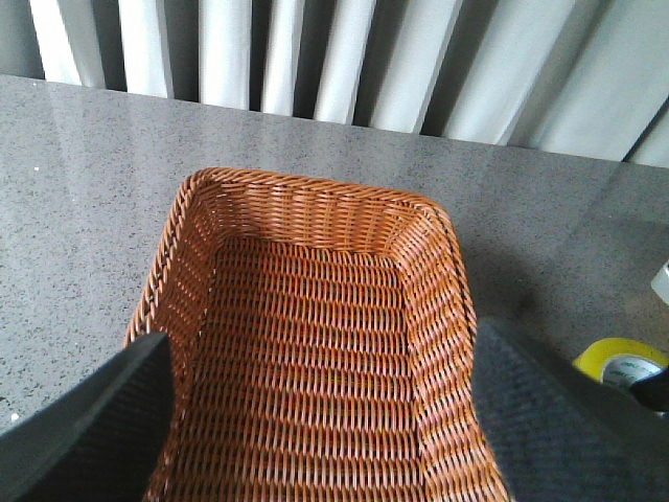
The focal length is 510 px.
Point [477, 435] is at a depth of 33.3 cm.
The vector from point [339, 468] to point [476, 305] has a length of 21.4 cm.
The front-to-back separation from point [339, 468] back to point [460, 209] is 24.8 cm.
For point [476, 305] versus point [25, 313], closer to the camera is point [25, 313].
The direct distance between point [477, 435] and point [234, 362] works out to 17.9 cm.
